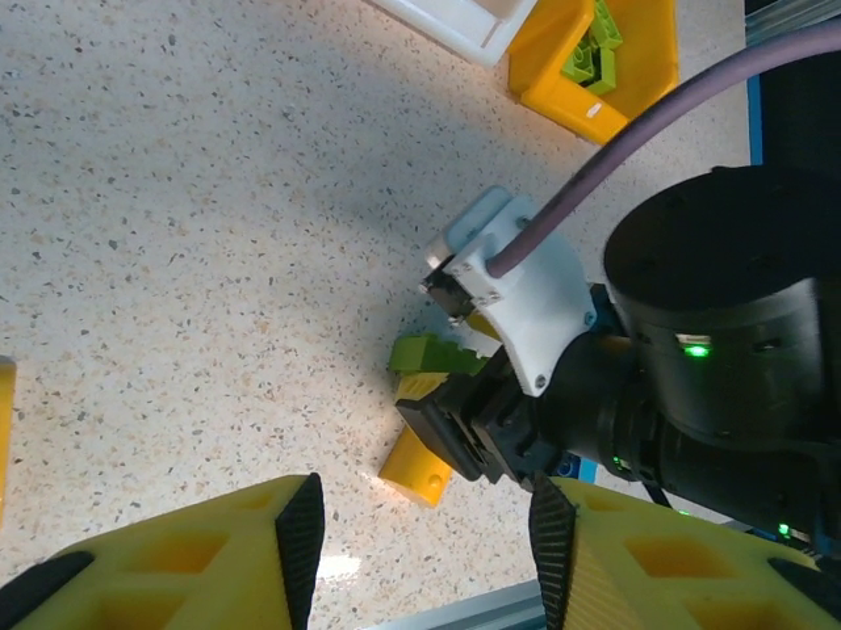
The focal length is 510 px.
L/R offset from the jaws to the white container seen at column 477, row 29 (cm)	right by 2.9
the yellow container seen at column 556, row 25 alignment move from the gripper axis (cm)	right by 8.6, then up by 9.1
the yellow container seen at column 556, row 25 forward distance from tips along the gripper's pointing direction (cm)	33.5
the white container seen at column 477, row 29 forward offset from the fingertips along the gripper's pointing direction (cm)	30.1
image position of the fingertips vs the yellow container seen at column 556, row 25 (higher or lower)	lower
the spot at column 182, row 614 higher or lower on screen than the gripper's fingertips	lower
